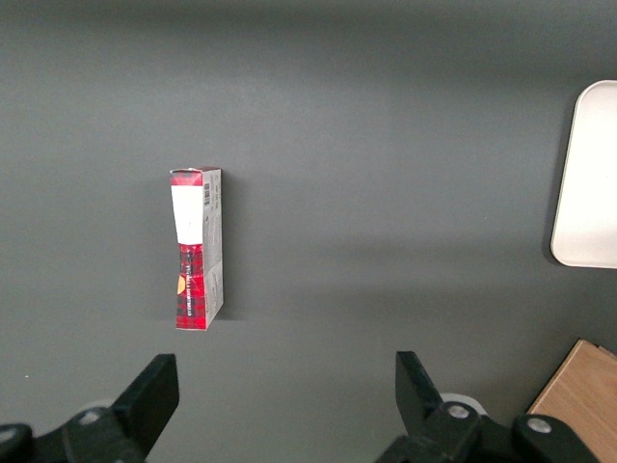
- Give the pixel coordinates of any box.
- [198, 245]
